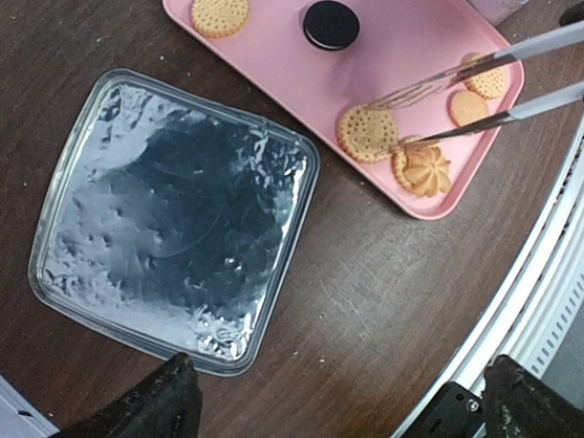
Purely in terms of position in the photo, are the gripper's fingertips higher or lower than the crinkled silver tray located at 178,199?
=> lower
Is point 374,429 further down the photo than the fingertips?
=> yes
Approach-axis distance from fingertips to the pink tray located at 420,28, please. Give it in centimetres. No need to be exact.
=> 28 centimetres
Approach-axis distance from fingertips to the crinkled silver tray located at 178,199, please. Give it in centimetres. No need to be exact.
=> 15 centimetres
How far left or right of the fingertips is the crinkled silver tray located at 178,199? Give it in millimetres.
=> 116 millimetres left
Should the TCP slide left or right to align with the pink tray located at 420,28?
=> right
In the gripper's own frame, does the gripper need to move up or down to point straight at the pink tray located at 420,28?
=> up
